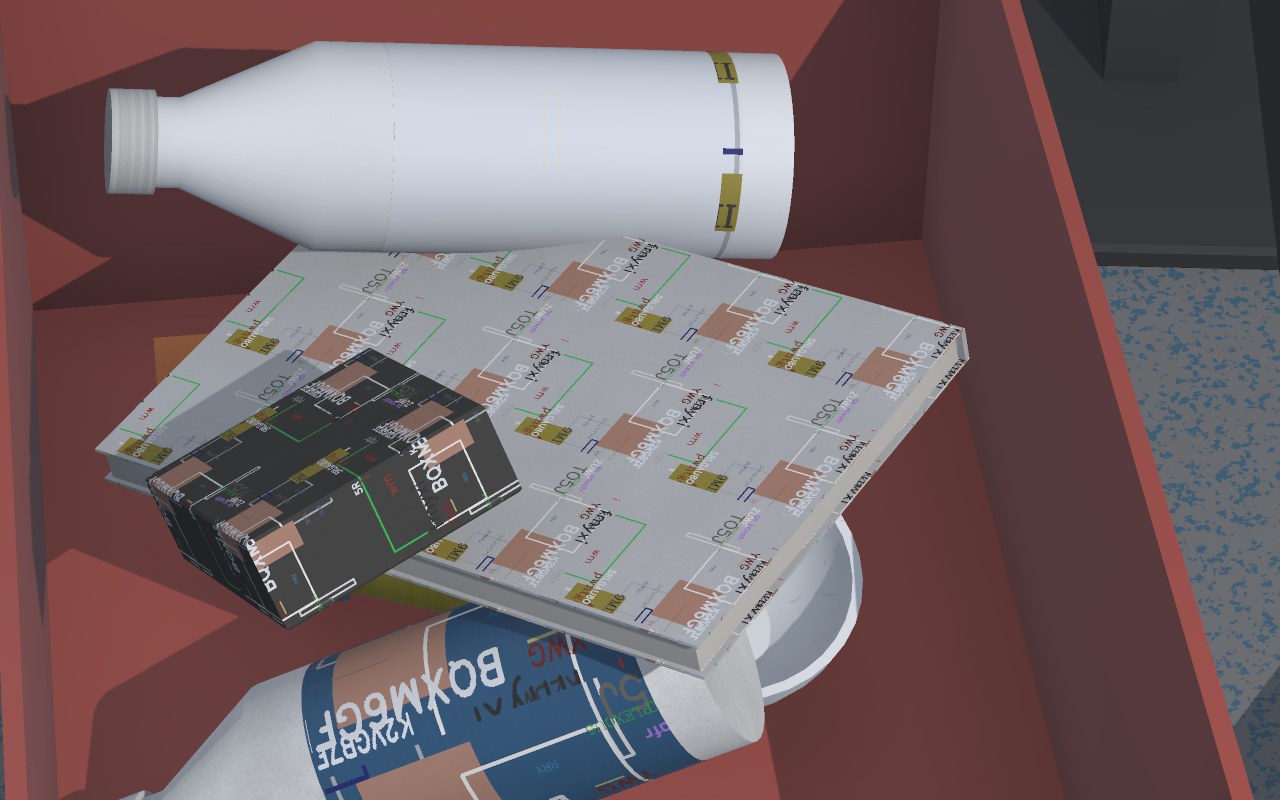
Whats the length of the bottle seen at 476,147
A rough figure will do. I'd say 0.2 m.
Can the hand, opened 0.1 m, get around the bottle seen at 476,147? True or false? true
the depth at the box seen at 333,486? A rough figure will do. 1.2 m.
